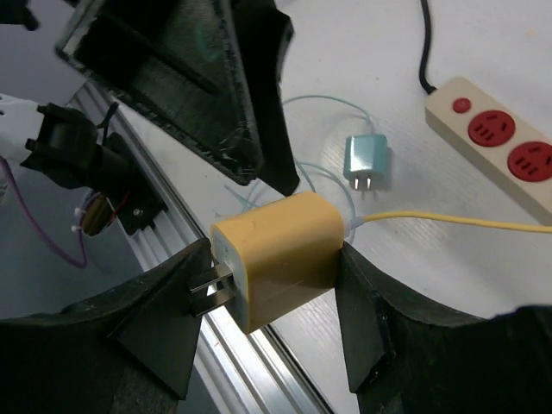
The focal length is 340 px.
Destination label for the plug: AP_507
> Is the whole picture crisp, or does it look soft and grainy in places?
Soft and grainy in places
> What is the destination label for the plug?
The destination label for the plug is AP_507.
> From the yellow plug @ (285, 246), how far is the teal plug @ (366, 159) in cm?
about 25.1 cm
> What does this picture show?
A black robotic gripper holds a yellow plug above a white surface, with a teal plug and a beige power strip with red sockets nearby.
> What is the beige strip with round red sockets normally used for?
Powering several electrical devices
